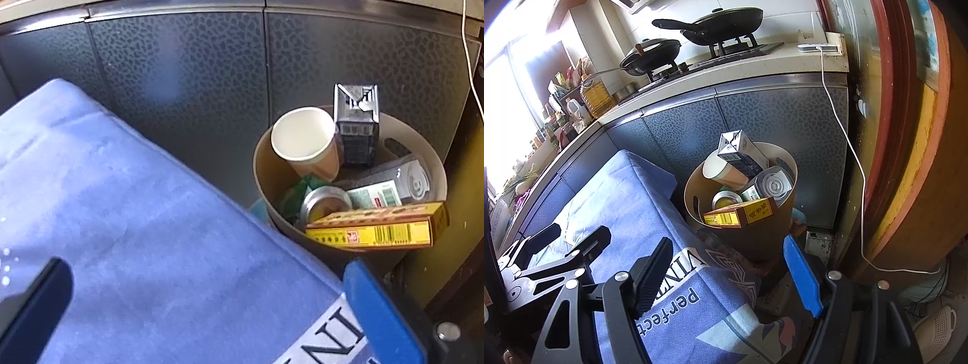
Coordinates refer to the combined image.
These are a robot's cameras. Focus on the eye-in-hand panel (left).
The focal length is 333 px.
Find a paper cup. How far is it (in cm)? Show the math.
Pixel: (304, 138)
Opposite edges: (272, 149), (337, 143)
Span in pixels = sqrt((337 - 272)**2 + (149 - 143)**2) = 65 px
Actual span ~ 7.2 cm
Distance = focal length * actual span / span in pixels = 333 * 7.2 / 65 = 36.9 cm
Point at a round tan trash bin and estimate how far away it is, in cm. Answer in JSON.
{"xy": [438, 178], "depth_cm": 29.4}
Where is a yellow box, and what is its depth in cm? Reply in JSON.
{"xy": [379, 230], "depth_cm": 23.2}
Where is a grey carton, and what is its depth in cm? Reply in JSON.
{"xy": [355, 120], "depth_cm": 29.1}
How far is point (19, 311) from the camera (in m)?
0.076
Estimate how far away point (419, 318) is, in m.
0.072
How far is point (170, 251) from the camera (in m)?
0.232
